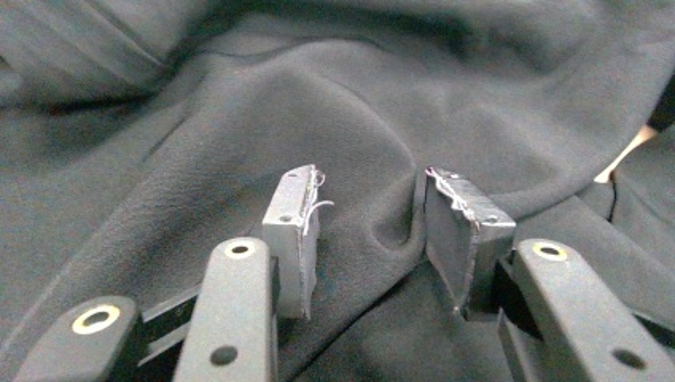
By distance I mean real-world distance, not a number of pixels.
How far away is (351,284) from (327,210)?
1.45 inches

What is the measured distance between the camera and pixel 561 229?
0.166 metres

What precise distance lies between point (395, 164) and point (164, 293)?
0.103 metres

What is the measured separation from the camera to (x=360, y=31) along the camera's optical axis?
187 mm

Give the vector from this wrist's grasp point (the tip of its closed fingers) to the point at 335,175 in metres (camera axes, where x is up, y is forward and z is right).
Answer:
(0.009, 0.042, -0.011)

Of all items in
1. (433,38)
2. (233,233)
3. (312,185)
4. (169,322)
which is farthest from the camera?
(433,38)

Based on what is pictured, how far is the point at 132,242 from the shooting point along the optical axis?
11.1 cm

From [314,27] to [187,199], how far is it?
115 millimetres

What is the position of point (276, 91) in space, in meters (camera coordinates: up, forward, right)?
(0.046, 0.160, -0.029)

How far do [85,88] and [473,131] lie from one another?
187mm

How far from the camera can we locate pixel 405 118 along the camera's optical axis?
0.182 meters

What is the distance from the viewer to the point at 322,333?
0.360 ft

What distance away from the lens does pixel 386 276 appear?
0.394 feet

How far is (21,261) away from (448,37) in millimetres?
219

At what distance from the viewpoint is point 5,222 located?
137 millimetres

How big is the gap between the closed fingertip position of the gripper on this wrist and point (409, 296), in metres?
0.050

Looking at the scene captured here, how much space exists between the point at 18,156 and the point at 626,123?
30.6cm

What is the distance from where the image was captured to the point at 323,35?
186mm

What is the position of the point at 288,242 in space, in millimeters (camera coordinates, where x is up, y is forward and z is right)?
(-12, 78, -11)

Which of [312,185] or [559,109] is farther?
[559,109]

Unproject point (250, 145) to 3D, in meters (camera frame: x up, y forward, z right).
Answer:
(0.020, 0.150, -0.038)

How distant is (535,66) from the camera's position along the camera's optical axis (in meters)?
0.201

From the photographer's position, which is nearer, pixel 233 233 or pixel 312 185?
pixel 312 185

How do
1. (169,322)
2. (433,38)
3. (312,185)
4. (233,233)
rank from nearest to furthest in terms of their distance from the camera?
(169,322) < (312,185) < (233,233) < (433,38)

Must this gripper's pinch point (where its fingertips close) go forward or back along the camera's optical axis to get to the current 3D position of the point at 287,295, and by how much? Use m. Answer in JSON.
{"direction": "back", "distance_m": 0.030}

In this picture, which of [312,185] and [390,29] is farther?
[390,29]

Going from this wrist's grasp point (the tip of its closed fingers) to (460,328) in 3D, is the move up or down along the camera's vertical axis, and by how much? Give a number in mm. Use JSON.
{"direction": "down", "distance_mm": 48}
